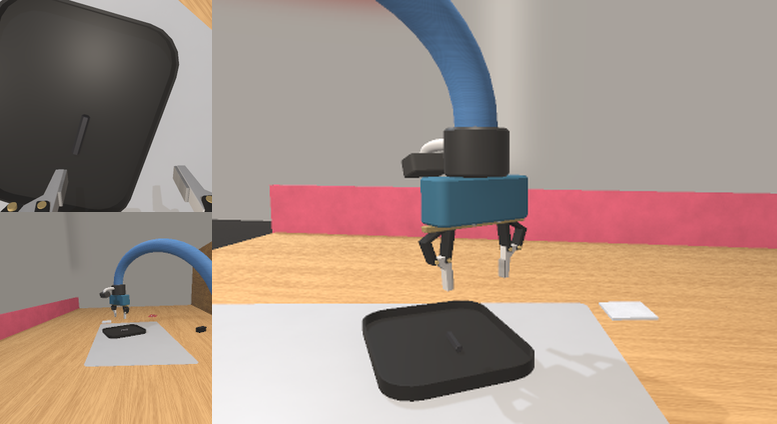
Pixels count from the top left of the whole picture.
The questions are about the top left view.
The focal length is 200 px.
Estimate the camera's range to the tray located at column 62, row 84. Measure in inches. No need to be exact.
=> about 7 in
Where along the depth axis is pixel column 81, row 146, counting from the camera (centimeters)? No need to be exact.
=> about 20 cm
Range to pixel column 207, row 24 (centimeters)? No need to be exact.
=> about 17 cm
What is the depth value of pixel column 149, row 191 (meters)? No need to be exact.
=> about 0.23 m
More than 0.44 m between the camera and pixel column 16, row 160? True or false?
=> false
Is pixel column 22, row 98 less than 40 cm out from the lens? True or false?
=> true
